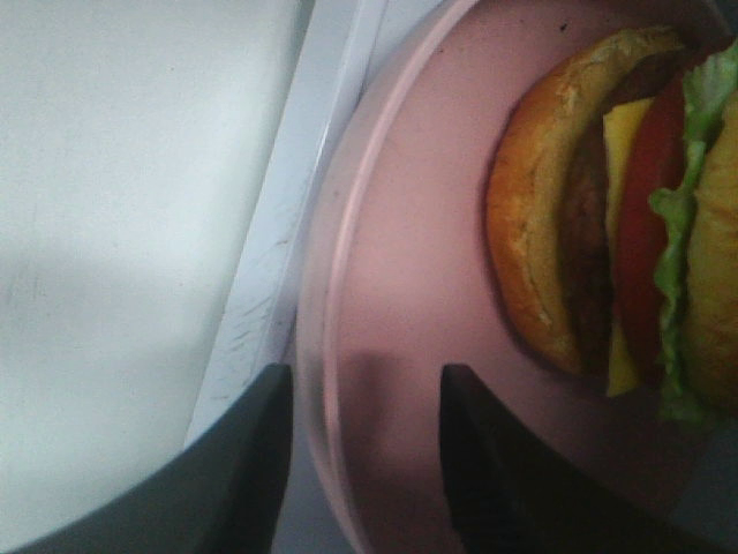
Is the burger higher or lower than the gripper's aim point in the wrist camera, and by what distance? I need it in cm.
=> 3.5 cm up
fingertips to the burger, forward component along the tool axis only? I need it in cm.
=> 3.7 cm
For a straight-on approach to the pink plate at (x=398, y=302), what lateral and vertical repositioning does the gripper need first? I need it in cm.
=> 0.9 cm to the right and 0.0 cm up
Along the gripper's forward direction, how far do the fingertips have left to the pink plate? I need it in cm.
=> 4.8 cm
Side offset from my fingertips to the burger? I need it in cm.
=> 6.1 cm to the right
